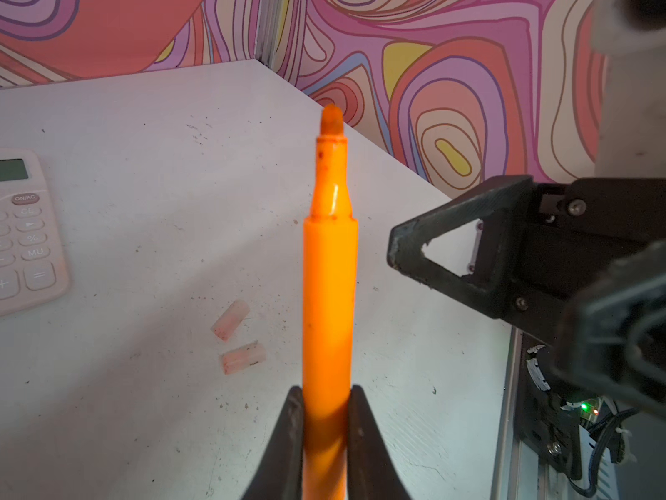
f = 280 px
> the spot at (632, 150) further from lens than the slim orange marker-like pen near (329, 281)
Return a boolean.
True
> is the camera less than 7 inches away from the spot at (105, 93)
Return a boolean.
False
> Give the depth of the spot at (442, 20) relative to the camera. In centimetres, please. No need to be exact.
49
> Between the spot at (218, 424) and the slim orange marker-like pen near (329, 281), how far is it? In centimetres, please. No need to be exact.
21
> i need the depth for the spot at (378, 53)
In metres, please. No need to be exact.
0.57
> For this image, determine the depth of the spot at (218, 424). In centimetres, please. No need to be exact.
22
